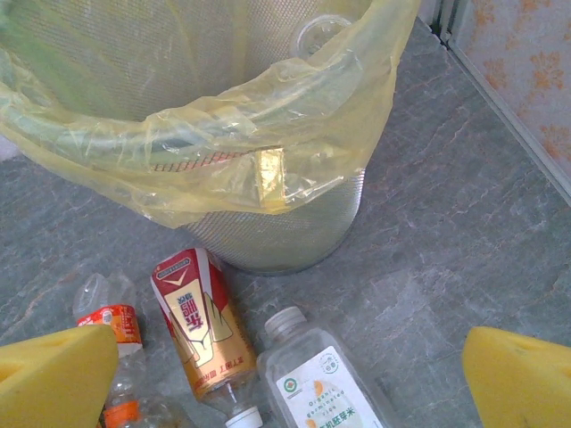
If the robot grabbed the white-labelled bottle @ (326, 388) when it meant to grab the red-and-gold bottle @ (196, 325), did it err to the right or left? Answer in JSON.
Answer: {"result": "right"}
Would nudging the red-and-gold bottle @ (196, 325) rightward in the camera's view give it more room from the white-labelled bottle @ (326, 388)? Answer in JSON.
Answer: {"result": "no"}
